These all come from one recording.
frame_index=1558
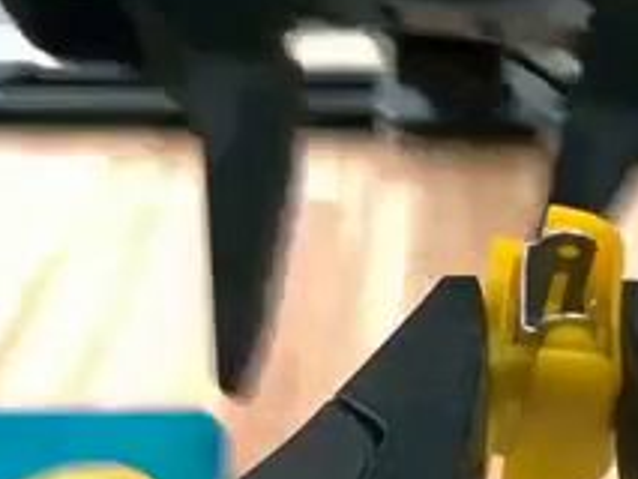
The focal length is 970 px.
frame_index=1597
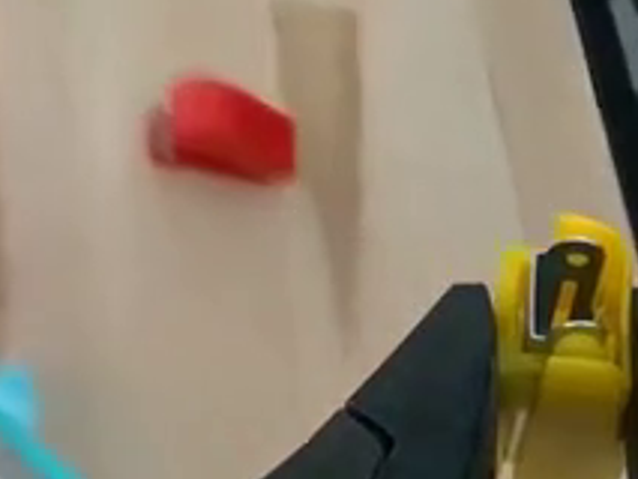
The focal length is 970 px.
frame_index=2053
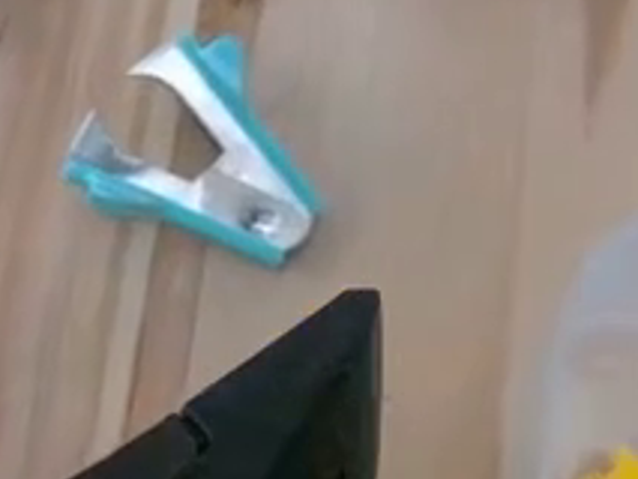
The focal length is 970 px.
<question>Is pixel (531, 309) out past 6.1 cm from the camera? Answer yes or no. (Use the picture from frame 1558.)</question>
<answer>Yes</answer>
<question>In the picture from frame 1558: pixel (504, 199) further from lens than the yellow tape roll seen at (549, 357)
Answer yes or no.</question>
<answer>Yes</answer>
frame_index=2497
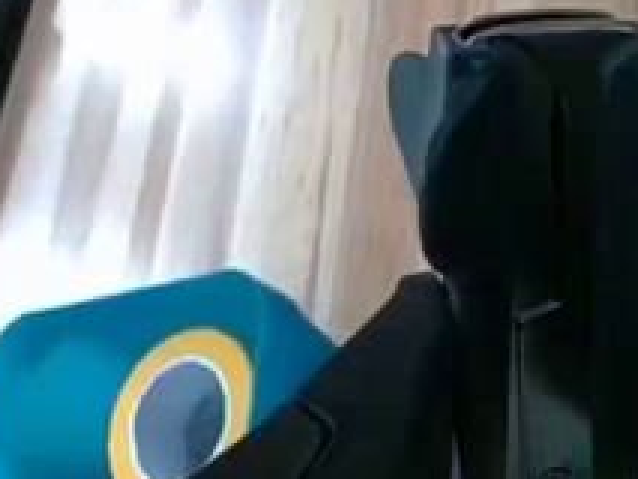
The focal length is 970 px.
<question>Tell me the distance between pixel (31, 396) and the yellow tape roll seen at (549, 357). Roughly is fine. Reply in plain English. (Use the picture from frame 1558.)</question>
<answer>The segment joining pixel (31, 396) and the yellow tape roll seen at (549, 357) has a length of 40 cm.</answer>
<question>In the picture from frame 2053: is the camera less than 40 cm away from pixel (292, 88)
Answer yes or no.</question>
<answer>Yes</answer>
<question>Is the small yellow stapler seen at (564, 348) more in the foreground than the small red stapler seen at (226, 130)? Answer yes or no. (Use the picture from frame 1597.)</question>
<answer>Yes</answer>
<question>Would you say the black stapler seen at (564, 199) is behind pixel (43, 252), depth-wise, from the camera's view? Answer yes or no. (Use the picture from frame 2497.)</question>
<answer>No</answer>
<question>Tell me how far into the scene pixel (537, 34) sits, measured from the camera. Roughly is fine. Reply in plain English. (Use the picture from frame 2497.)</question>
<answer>The range from the camera to pixel (537, 34) is 9 cm.</answer>
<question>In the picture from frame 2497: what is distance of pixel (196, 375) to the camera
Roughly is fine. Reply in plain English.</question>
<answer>The distance between the camera and pixel (196, 375) comes out to 33 cm.</answer>
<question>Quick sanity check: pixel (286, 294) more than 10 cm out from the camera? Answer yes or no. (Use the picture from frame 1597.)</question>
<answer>Yes</answer>
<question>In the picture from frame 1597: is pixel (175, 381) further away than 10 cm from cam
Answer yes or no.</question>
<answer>Yes</answer>
